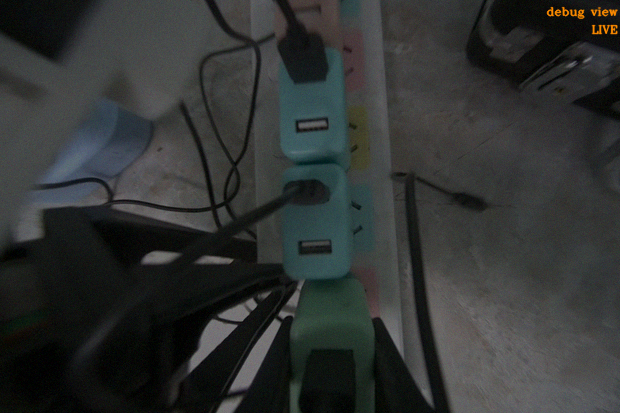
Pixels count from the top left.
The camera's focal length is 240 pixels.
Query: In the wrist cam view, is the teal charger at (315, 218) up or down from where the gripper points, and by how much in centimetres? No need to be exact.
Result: 4cm up
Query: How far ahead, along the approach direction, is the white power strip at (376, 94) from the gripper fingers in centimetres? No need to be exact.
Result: approximately 9cm
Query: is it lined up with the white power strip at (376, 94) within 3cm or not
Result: no
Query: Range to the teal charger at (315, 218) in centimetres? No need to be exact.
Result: approximately 9cm
